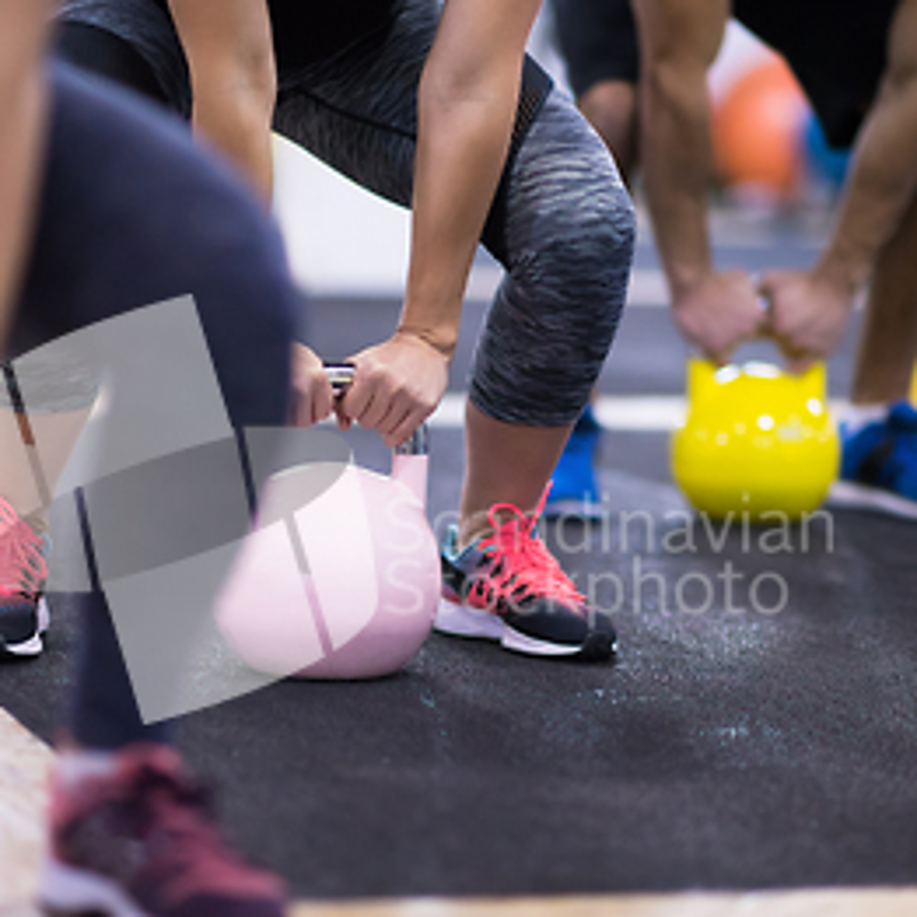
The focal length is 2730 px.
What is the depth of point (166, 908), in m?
1.905
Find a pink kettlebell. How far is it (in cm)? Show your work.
Position in the image: (337, 572)
Endpoints: (274, 673), (418, 428)
Span in pixels = √((418 - 274)² + (673 - 428)²) = 284 px
Real span ≈ 25.7 cm
Depth = focal length · real span / span in pixels = 2730 · 25.7 / 284 = 247.0 cm
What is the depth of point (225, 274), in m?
1.935
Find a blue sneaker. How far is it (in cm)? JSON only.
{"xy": [908, 474], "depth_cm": 344.6}
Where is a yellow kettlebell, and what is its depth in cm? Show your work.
Position in the image: (754, 442)
Endpoints: (673, 435), (838, 449)
Span in pixels = √((838 - 673)² + (449 - 435)²) = 166 px
Real span ≈ 19.5 cm
Depth = focal length · real span / span in pixels = 2730 · 19.5 / 166 = 320.7 cm
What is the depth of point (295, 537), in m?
2.471
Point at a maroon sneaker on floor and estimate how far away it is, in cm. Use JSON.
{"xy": [159, 866], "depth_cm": 191.9}
